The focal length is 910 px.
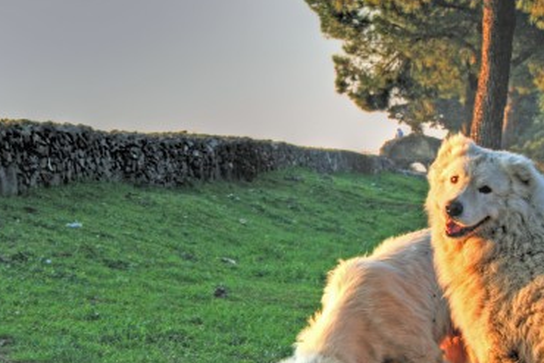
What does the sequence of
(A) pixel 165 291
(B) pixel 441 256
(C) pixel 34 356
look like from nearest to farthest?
(B) pixel 441 256, (C) pixel 34 356, (A) pixel 165 291

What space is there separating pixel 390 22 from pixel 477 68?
4225 millimetres

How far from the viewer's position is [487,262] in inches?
249

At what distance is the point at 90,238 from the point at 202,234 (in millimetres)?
3248

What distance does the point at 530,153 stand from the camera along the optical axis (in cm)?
7110

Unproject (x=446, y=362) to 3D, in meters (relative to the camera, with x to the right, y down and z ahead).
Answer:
(1.48, 1.54, 7.65)

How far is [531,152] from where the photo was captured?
71.0 meters

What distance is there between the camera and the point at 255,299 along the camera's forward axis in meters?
15.0

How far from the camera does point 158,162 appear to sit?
2561 cm

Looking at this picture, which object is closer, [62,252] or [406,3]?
[62,252]

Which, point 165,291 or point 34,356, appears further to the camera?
point 165,291

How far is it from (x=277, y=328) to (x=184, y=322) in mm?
1324

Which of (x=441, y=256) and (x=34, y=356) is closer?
(x=441, y=256)

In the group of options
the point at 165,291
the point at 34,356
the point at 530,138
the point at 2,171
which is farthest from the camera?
the point at 530,138

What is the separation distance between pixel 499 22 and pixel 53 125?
1148 cm

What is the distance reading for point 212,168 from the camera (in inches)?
1115

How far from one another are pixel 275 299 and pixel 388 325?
795cm

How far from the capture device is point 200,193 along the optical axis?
84.8 ft

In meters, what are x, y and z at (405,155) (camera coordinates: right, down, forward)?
(8.98, -1.79, 60.87)

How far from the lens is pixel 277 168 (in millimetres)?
34180

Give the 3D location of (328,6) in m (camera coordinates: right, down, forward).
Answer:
(1.98, -6.12, 31.68)

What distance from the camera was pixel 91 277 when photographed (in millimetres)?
15004

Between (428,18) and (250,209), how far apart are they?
34.9 ft
